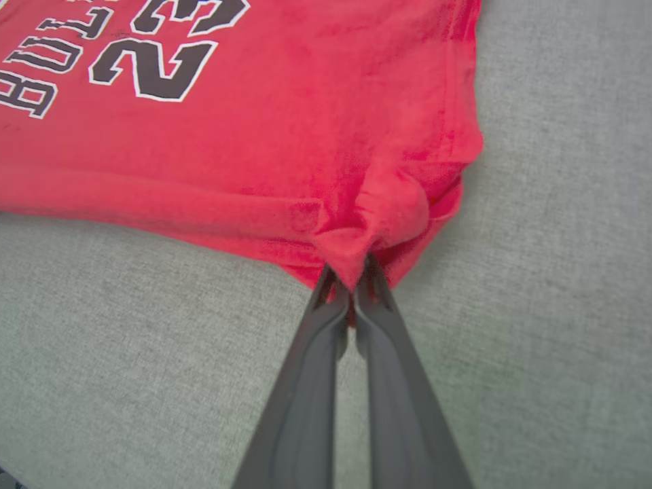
Judging from the image, how far is the surface at 62,86 from the surface at 209,355?
A: 37.0 centimetres B: 18.6 centimetres C: 73.4 centimetres D: 145.6 centimetres
B

Looking at this photo, would you say the surface at 62,86 is nearer to the camera than the surface at 583,327?
A: Yes B: No
B

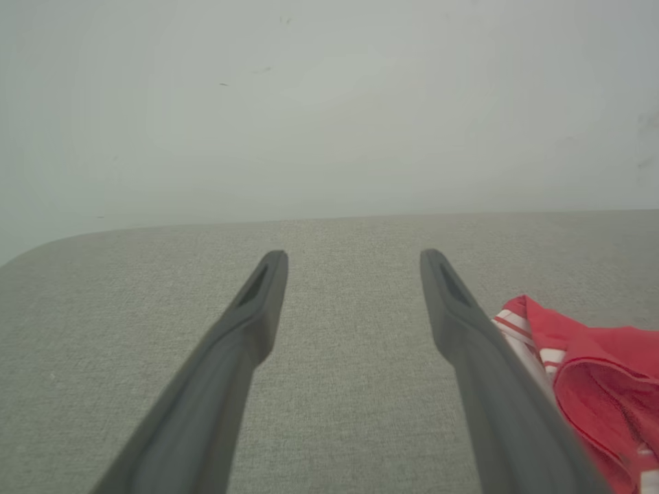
Judging from the image, how far is the surface at 327,283 from the surface at 9,335?
A: 27.3 centimetres B: 12.5 centimetres
A

Looking at this photo, would you say the surface at 518,248 is nearer to the camera than the surface at 167,307?
A: Yes B: No
B

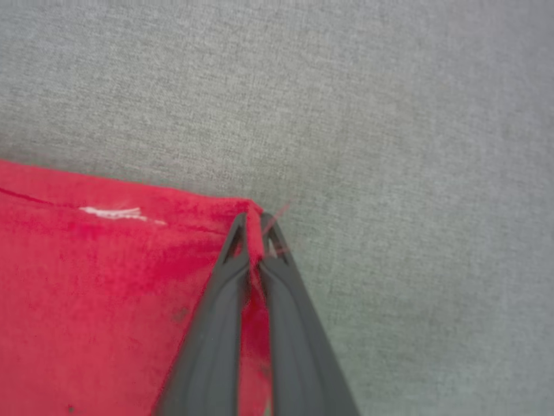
Judging from the image, how far is the surface at 448,200 from the surface at 552,171?
A: 7.4 centimetres B: 3.8 centimetres
A

Looking at this photo, would you say the surface at 552,171 is nearer to the camera than the surface at 171,75?
A: Yes B: No
B

